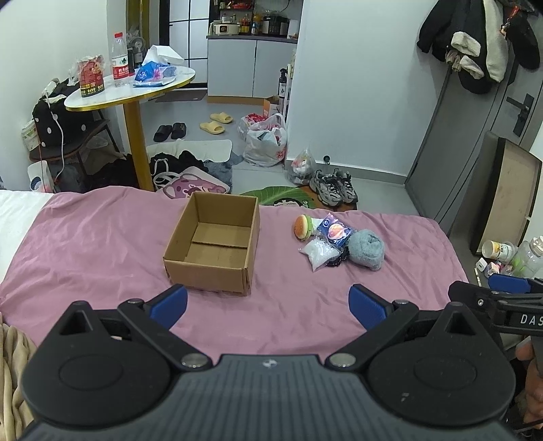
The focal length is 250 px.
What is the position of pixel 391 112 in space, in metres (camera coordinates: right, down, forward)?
(0.740, -0.691, 1.271)

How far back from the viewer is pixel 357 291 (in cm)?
12.5

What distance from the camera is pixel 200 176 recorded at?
129.1 centimetres

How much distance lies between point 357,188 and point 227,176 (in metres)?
0.805

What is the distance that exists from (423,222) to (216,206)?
589 millimetres

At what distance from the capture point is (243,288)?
1.462ft

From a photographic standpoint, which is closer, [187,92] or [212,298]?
[212,298]

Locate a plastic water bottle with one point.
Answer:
[119, 59]

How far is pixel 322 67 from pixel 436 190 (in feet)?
3.182

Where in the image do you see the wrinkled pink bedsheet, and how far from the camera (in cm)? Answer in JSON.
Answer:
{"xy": [101, 237], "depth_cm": 52.9}

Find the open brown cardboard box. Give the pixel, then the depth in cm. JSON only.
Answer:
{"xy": [214, 244], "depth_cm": 55.1}

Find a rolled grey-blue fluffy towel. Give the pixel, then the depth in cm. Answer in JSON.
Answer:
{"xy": [366, 249], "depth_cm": 50.9}

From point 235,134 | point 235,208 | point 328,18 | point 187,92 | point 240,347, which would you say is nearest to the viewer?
point 240,347

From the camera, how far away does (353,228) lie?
2.021ft

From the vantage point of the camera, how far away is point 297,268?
1.747ft

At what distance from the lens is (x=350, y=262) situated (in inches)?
21.74

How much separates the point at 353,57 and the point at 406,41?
0.341 metres

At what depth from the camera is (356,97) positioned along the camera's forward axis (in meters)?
1.241

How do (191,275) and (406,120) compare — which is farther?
(406,120)

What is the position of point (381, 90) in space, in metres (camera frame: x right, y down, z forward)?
(0.650, -0.782, 1.187)

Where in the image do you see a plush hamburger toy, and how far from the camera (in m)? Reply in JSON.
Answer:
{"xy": [303, 228], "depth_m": 0.571}

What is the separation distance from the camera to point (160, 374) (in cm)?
5.1

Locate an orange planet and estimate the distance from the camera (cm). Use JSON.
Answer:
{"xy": [334, 232], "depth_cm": 56.0}
